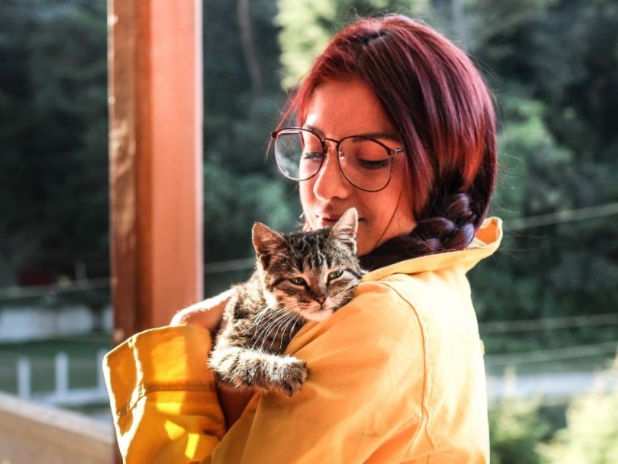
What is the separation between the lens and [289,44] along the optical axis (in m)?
9.20

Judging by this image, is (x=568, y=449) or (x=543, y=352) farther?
(x=543, y=352)

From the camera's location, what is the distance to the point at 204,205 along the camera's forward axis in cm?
959

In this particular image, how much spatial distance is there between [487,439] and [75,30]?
12.2 m

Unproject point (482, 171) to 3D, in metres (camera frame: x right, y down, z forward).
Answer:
(0.26, -0.09, 1.10)

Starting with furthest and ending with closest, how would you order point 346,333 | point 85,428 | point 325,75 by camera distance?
point 85,428, point 325,75, point 346,333

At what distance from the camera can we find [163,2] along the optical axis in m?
1.49

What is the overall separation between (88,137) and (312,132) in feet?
36.8

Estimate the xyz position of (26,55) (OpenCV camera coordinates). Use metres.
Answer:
(-4.68, -2.93, 12.33)

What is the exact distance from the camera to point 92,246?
11881mm

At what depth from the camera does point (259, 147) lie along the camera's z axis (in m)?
9.32

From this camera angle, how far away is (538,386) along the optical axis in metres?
8.14

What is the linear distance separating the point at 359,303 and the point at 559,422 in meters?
7.52

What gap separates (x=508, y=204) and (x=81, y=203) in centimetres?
683

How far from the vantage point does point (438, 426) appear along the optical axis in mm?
820

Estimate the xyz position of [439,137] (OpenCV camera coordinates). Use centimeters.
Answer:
(18, -13, 100)

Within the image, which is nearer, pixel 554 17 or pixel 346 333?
pixel 346 333

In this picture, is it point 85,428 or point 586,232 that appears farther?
point 586,232

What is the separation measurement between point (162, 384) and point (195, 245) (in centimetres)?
62

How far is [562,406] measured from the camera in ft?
26.2

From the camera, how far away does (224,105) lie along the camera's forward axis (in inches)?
426

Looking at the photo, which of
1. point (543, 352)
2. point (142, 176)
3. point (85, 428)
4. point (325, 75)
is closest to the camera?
point (325, 75)

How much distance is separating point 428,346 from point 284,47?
922cm
